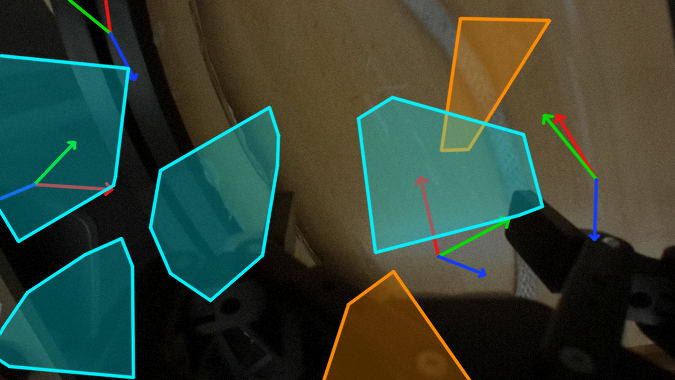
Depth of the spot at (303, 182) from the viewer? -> The distance between the lens and the spot at (303, 182) is 388 mm.
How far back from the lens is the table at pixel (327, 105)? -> The distance from the camera to the table at pixel (327, 105) is 352 mm.
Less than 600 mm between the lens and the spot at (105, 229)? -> no
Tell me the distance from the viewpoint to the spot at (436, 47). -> The image puts the spot at (436, 47) at a depth of 314 mm.
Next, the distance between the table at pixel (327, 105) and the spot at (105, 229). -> Between the table at pixel (327, 105) and the spot at (105, 229), the distance is 1110 mm.
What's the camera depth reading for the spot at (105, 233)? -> From the viewpoint of this photo, the spot at (105, 233) is 1188 mm away.
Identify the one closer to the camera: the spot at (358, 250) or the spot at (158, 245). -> Of the spot at (358, 250) and the spot at (158, 245), the camera is closer to the spot at (358, 250).
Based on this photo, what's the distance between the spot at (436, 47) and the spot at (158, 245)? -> The distance from the spot at (436, 47) to the spot at (158, 245) is 1651 mm.
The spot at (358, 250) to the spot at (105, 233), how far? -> A straight line from the spot at (358, 250) to the spot at (105, 233) would be 1073 mm long.
